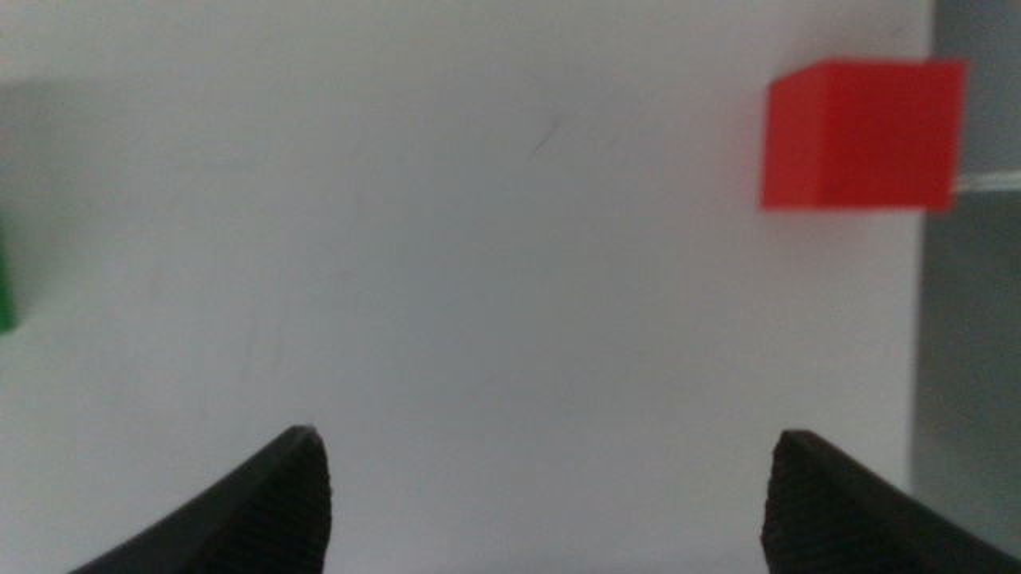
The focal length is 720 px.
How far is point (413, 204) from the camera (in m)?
0.300
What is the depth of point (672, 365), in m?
0.315
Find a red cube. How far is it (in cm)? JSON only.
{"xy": [862, 134], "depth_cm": 25.2}
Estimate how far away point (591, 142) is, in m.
0.297
